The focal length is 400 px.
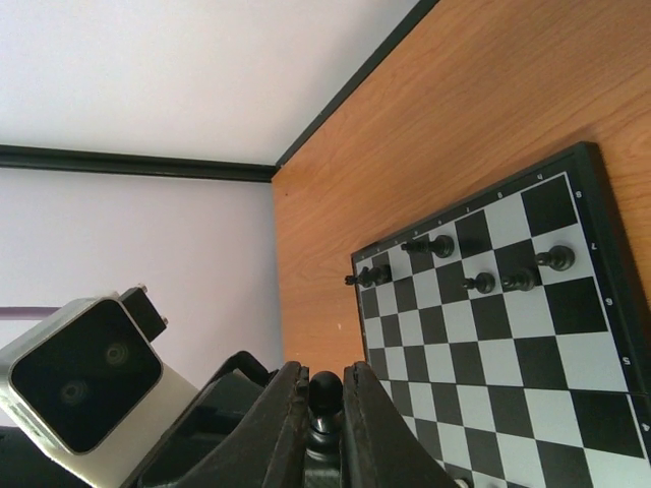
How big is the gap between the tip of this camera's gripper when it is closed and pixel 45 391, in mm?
99

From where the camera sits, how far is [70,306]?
0.148 m

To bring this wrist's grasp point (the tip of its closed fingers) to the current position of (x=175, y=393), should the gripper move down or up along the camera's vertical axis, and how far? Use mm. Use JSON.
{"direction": "down", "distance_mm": 31}

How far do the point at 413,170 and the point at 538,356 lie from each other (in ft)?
0.677

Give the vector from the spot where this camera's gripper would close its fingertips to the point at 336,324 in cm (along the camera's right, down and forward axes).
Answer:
(1.4, 7.9, 44.1)

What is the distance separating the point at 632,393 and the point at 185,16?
1.582 feet

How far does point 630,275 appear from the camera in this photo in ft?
0.702

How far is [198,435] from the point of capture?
0.148 m

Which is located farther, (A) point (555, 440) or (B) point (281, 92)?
(B) point (281, 92)

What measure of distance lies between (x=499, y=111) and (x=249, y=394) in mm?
272

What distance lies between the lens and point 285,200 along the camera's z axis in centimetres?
70.9

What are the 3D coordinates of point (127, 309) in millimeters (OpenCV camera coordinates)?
(-78, 27, 157)

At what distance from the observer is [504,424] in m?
0.278

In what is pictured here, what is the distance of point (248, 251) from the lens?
0.784m

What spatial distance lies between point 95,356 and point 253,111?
1.721 feet

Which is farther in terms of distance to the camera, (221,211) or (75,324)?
(221,211)

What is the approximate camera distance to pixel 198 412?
0.515 feet

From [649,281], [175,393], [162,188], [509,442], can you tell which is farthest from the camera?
[162,188]

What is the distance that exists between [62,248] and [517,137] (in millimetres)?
685

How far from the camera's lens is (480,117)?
0.318 meters

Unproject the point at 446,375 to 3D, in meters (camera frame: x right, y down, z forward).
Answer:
(0.100, 0.111, 0.329)

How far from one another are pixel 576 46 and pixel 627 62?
0.117ft

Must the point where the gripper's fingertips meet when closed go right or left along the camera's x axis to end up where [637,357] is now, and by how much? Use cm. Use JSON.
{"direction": "right", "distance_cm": 16.2}

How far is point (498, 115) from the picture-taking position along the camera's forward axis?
0.993ft

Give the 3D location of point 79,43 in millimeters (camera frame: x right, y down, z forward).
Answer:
(-267, -217, 429)

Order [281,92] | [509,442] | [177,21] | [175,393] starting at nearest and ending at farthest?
[175,393] < [509,442] < [177,21] < [281,92]

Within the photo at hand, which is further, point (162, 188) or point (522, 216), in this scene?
point (162, 188)
